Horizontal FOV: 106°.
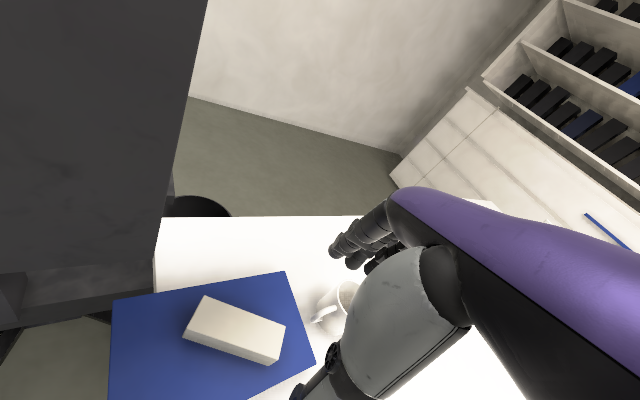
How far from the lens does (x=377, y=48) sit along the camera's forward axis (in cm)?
250.0

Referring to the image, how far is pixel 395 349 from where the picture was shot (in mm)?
118

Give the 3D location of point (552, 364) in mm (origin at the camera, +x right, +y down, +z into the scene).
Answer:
(64, 45, 67)

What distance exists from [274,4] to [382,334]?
2384 millimetres

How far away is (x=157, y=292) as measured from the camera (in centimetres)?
40.1

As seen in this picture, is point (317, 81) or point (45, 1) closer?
point (45, 1)

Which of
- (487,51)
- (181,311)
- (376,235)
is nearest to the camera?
(376,235)

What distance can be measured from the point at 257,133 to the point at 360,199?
3.971ft

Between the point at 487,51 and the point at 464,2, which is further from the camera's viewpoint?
the point at 487,51

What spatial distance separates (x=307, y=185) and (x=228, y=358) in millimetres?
1846

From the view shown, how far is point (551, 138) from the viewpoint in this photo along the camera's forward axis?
2.732m

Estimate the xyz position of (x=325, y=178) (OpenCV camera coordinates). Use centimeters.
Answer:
(5.5, -21.5, 241.2)

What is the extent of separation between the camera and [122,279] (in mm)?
551

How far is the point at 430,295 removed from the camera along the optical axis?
112 millimetres

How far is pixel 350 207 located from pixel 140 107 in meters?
2.151

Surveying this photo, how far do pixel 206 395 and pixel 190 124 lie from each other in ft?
6.524

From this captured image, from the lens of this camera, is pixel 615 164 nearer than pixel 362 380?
No

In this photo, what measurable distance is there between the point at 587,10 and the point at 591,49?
22.43 inches

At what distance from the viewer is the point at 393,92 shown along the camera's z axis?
306.1 cm

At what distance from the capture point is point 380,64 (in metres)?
2.664

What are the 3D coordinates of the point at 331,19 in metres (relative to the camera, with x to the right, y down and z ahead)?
(0.100, -1.576, 2.111)

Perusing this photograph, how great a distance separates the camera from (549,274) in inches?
2.97

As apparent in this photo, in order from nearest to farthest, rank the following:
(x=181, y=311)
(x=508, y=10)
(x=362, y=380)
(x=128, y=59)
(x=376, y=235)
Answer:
(x=362, y=380) → (x=128, y=59) → (x=376, y=235) → (x=181, y=311) → (x=508, y=10)
